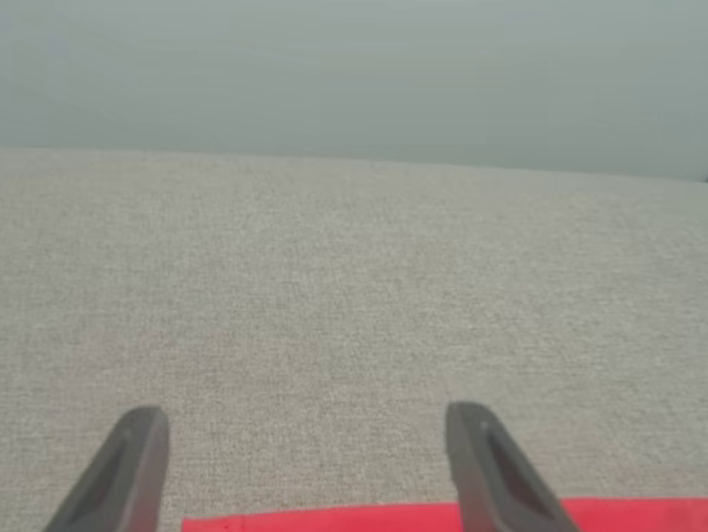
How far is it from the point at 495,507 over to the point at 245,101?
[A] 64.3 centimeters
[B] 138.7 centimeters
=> A
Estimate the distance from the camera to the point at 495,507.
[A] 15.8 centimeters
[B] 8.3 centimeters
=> B
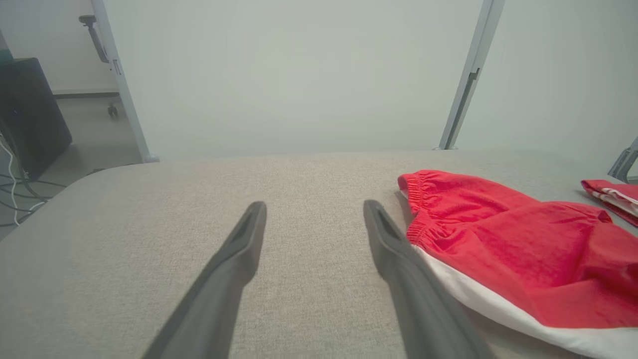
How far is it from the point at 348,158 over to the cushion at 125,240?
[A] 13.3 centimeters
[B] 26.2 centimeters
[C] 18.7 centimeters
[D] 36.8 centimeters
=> D
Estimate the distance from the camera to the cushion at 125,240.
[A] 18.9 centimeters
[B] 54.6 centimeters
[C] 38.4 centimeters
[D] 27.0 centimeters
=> D
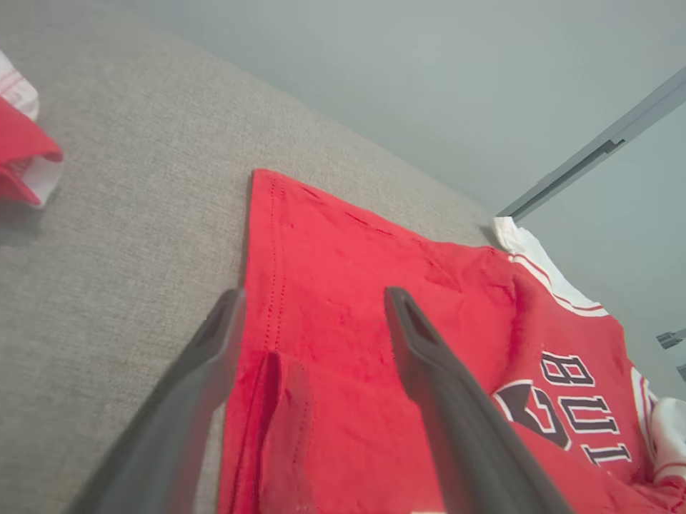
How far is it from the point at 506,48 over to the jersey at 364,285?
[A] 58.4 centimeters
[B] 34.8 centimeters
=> A
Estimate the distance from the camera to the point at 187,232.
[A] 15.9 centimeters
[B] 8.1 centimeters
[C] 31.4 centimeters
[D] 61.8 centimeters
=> A
